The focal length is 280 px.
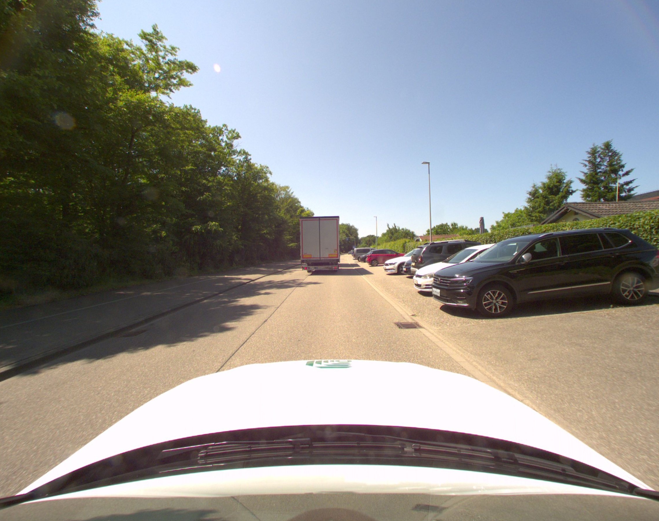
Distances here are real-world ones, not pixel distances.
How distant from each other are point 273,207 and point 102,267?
2486cm

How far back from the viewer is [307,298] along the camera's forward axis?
9.03 m

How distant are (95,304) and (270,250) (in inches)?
1435

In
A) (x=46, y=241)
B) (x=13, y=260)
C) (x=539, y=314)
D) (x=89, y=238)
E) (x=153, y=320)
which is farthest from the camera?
(x=89, y=238)

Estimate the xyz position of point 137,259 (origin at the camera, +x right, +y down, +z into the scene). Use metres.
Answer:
(-9.76, -0.04, 14.16)

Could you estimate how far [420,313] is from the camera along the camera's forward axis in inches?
268

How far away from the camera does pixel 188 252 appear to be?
20260 mm

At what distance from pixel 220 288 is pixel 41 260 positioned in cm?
597

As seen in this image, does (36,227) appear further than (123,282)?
No

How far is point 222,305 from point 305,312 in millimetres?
3110

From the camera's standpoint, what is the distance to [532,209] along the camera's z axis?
3716 centimetres

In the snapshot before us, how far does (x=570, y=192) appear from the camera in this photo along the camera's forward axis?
34.4 meters

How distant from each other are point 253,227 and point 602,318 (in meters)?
31.2

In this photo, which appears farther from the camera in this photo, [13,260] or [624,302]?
[13,260]

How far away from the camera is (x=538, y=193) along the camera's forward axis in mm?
36023

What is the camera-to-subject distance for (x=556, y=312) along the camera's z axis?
5621 millimetres

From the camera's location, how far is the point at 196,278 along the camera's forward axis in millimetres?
16188

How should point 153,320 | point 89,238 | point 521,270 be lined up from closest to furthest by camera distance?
1. point 521,270
2. point 153,320
3. point 89,238

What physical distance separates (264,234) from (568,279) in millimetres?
34250

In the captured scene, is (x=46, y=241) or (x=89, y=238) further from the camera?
(x=89, y=238)

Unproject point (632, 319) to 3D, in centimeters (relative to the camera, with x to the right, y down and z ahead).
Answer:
(494, 94, 472)

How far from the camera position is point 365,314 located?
6.69m

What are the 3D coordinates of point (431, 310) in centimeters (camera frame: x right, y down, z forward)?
(245, 119, 688)
